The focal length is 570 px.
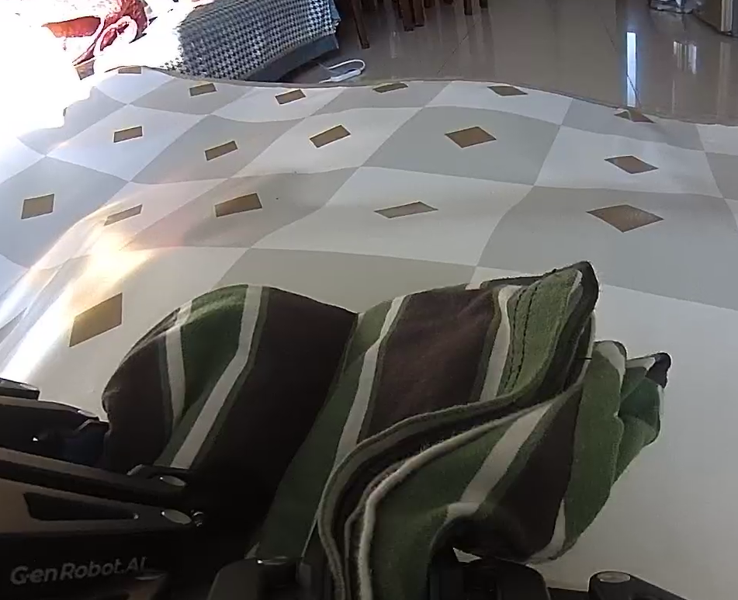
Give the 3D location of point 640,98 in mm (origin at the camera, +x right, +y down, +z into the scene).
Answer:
(853, -676, 1639)

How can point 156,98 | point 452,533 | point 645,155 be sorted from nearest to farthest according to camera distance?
1. point 452,533
2. point 645,155
3. point 156,98

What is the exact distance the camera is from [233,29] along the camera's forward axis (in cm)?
157.8

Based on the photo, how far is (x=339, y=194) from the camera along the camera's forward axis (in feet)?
1.760

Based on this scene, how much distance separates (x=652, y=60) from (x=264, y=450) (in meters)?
2.435

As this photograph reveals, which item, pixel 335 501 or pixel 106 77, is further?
pixel 106 77

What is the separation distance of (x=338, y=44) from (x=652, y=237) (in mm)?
2205

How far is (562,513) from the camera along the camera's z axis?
4.24 inches

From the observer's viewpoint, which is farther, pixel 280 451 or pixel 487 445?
pixel 280 451

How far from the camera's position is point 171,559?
0.375 feet

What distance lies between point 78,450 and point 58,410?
1.5cm

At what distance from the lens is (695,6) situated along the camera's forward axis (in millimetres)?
2705

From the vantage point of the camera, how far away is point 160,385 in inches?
7.39

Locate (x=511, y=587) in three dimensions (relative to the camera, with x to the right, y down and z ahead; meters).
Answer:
(0.023, 0.045, 0.082)

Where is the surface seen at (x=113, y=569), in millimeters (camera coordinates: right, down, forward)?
(-52, 52, 99)

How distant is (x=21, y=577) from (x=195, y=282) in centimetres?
34.7

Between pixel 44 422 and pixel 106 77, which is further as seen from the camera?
pixel 106 77

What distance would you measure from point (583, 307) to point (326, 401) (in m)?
0.081

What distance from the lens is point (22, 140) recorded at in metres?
0.765

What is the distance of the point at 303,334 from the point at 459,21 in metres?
2.949

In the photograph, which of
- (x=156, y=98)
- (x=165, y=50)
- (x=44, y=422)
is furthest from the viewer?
(x=165, y=50)

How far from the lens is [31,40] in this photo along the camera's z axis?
0.875 meters

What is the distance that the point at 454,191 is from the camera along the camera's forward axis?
509 mm
